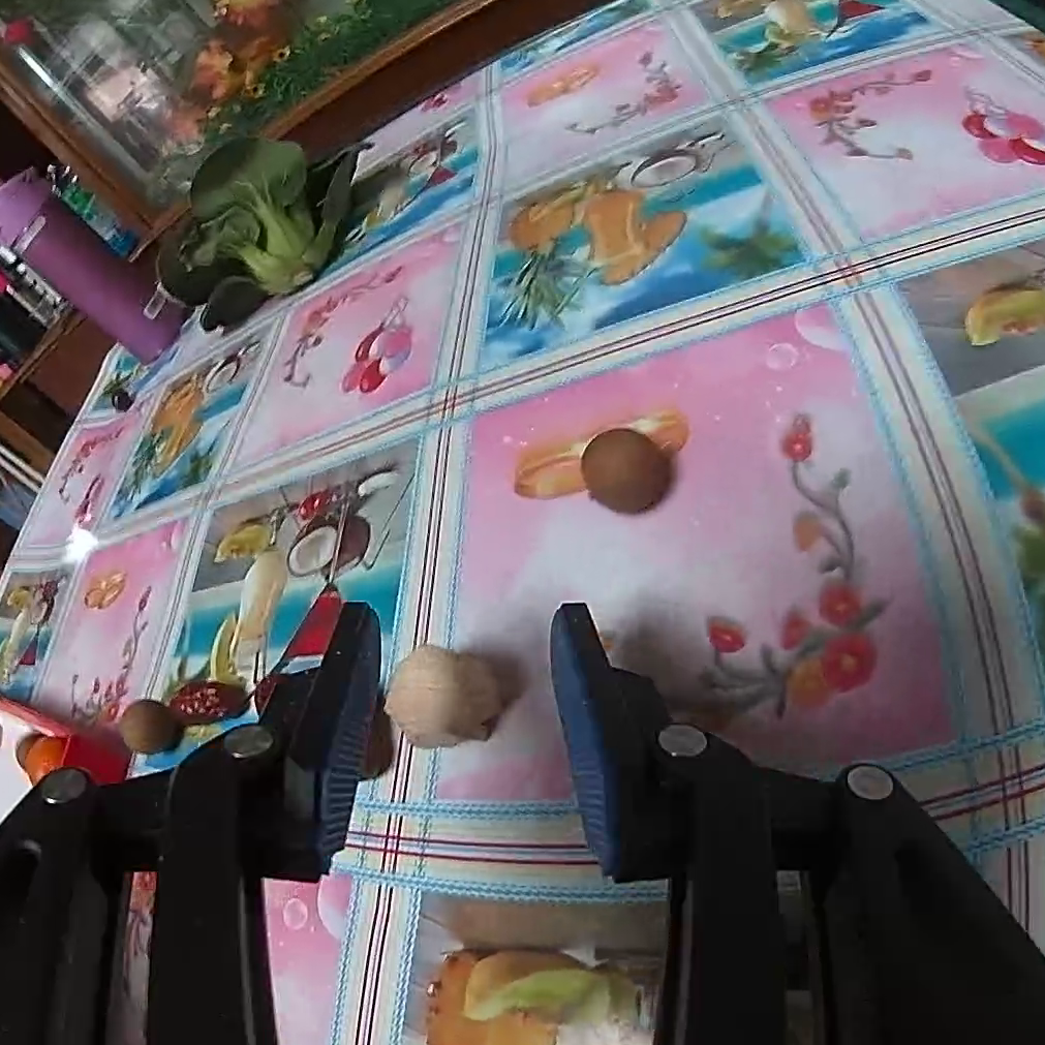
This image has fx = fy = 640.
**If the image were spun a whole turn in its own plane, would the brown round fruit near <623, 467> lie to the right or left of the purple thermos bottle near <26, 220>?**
right

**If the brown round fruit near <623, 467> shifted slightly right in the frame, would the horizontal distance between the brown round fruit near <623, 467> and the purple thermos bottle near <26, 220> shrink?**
no

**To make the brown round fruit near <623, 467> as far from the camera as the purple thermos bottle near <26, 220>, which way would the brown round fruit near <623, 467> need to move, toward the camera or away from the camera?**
away from the camera

